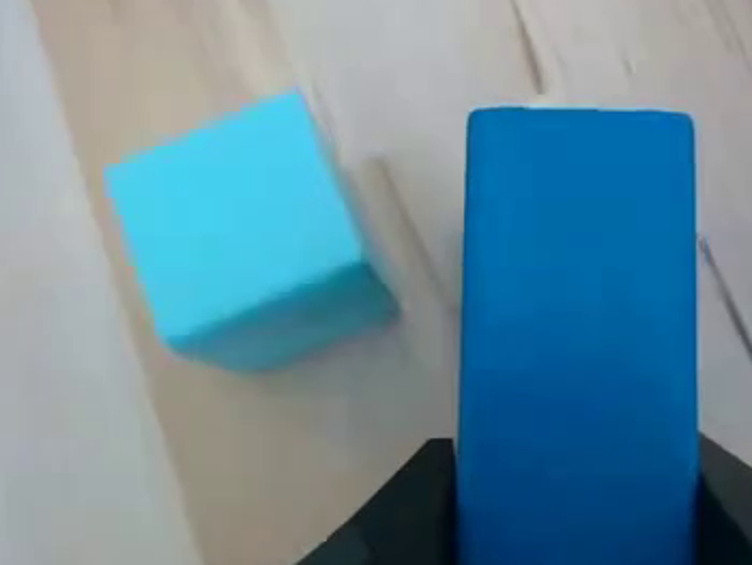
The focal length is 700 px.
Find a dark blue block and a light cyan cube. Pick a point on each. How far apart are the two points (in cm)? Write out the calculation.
Dark blue block: at (576, 325), depth ≈ 7.8 cm
Light cyan cube: at (241, 228), depth ≈ 8.9 cm
Offset in the image plane ≈ 4.3 cm
Depth offset = 8.9 − 7.8 = 1.1 cm
Straight-line distance = √(offset in the image plane² + depth offset²) = √(4.3² + 1.1²) = 4.4 cm
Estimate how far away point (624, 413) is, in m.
0.078
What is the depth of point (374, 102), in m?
0.125
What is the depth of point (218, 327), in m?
0.089
